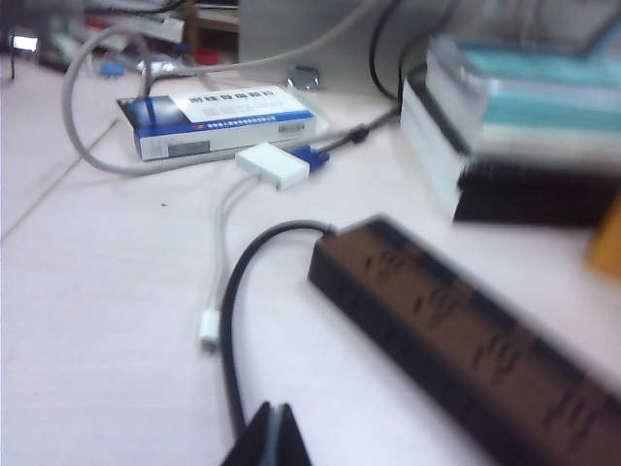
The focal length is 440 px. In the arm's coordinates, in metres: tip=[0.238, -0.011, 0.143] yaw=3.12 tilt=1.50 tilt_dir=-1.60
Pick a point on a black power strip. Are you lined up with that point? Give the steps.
Black power strip: at (466, 340)
Spot straight below the gripper: below the picture
Error right in the picture: about 0.102 m
Error up in the picture: about 0.118 m
Picture right, in the arm's axes = (cos(yaw), sin(yaw)) = (cos(3.12), sin(3.12)) = (-1.000, 0.022)
Picture up, in the arm's axes = (-sin(yaw), cos(yaw)) = (-0.022, -1.000)
Move = error right * picture right + error up * picture up = 0.102 * (-1.000, 0.022) + 0.118 * (-0.022, -1.000) = (-0.105, -0.116) m
New position = tip + move = (0.238, -0.011) + (-0.105, -0.116) = (0.133, -0.127) m
Distance to move = sqrt((-0.105)^2 + (-0.116)^2) = 0.156 m
Lined up (within 0.02 m)? 0.156 >= 0.02, so no
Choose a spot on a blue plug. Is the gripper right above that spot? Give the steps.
Blue plug: at (311, 156)
Spot straight below the gripper: below the picture
Error right in the picture: about 0.010 m
Error up in the picture: about 0.344 m
Picture right, in the arm's axes = (cos(yaw), sin(yaw)) = (cos(3.12), sin(3.12)) = (-1.000, 0.022)
Picture up, in the arm's axes = (-sin(yaw), cos(yaw)) = (-0.022, -1.000)
Move = error right * picture right + error up * picture up = 0.010 * (-1.000, 0.022) + 0.344 * (-0.022, -1.000) = (-0.018, -0.344) m
New position = tip + move = (0.238, -0.011) + (-0.018, -0.344) = (0.220, -0.355) m
Distance to move = sqrt((-0.018)^2 + (-0.344)^2) = 0.344 m
Lined up (within 0.02 m)? 0.344 >= 0.02, so no
